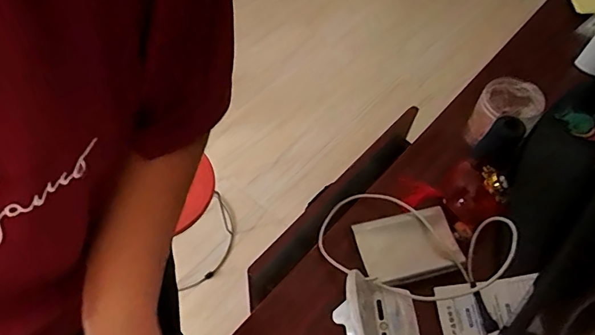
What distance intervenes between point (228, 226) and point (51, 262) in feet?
3.878

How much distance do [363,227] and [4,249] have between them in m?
0.425

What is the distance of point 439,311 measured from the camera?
0.545m

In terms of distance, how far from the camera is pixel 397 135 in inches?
32.41

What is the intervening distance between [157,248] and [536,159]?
0.717 metres

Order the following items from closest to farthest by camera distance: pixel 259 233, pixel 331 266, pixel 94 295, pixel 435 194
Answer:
pixel 94 295 < pixel 331 266 < pixel 435 194 < pixel 259 233

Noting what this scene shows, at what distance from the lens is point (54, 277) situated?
0.267 meters

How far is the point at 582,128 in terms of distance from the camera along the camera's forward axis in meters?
0.687

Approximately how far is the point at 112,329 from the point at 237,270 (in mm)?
1142

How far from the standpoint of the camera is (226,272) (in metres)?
1.399

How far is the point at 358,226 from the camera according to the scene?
579mm

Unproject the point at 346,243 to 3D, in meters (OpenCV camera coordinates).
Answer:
(0.062, 0.097, 0.582)

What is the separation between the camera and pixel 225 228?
1.407 meters

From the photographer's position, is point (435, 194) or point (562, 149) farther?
point (562, 149)

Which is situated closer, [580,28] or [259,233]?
[580,28]

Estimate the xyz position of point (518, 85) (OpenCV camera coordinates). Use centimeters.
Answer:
(31.1, -11.6, 64.2)

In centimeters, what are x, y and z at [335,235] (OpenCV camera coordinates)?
(5.0, 8.8, 59.2)

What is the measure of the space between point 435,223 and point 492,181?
0.088 meters

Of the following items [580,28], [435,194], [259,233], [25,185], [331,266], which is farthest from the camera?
[259,233]

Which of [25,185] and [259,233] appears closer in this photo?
[25,185]

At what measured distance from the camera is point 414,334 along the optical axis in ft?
1.573

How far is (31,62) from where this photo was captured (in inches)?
7.15

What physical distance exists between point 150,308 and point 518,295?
1.427 ft
